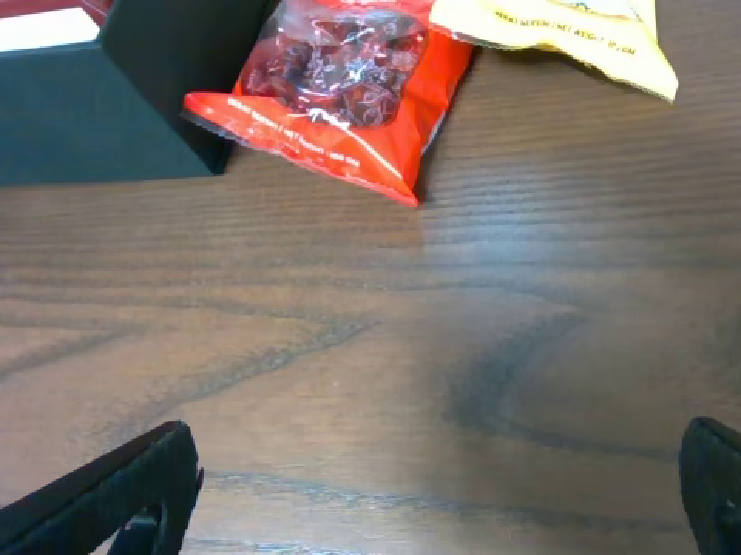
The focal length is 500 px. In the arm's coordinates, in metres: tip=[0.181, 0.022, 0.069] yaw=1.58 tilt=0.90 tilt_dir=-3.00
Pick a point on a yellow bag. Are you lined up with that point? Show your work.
Yellow bag: pixel (598, 30)
Spot straight below the gripper: (472, 486)
Gap right in the image ≈ 0.062 m
Gap up in the image ≈ 0.175 m
Image right, in the arm's axes = (cos(yaw), sin(yaw)) = (cos(1.58), sin(1.58)) = (-0.009, 1.000)
Image up, in the arm's axes = (-sin(yaw), cos(yaw)) = (-1.000, -0.009)
Move = gap right * image right + gap up * image up = 0.062 * (-0.009, 1.000) + 0.175 * (-1.000, -0.009) = (-0.176, 0.060) m
Target = tip + move = (0.181, 0.022) + (-0.176, 0.060) = (0.005, 0.082) m
Length of the move = sqrt((-0.176)^2 + 0.060^2) = 0.186 m
Lined up (within 0.02 m)? 0.186 >= 0.02, so no
